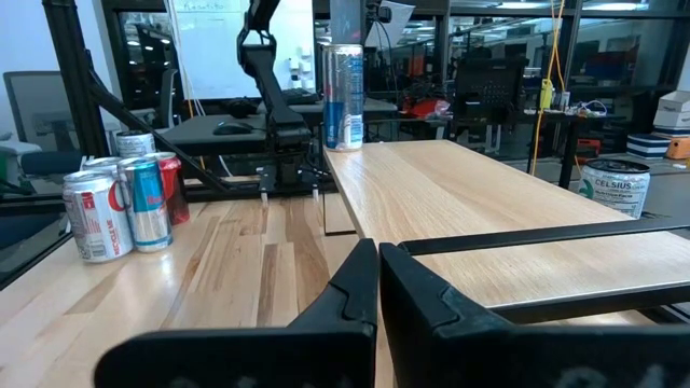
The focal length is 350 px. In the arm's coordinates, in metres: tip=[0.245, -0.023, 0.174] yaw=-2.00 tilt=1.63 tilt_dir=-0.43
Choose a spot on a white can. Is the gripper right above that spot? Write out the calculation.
White can: pixel (615, 182)
Spot straight below the gripper: (382, 372)
Error right in the image ≈ 0.248 m
Error up in the image ≈ 0.228 m
Image right, in the arm's axes = (cos(yaw), sin(yaw)) = (cos(-2.00), sin(-2.00)) = (-0.416, -0.909)
Image up, in the arm's axes = (-sin(yaw), cos(yaw)) = (0.909, -0.416)
Move = error right × image right + error up × image up = 0.248 × (-0.416, -0.909) + 0.228 × (0.909, -0.416) = (0.104, -0.320) m
New position = tip + move = (0.245, -0.023) + (0.104, -0.320) = (0.349, -0.343) m
Length of the move = √(0.104² + (-0.320)²) = 0.336 m
Lined up (within 0.02 m)? 0.336 ≥ 0.02, so no
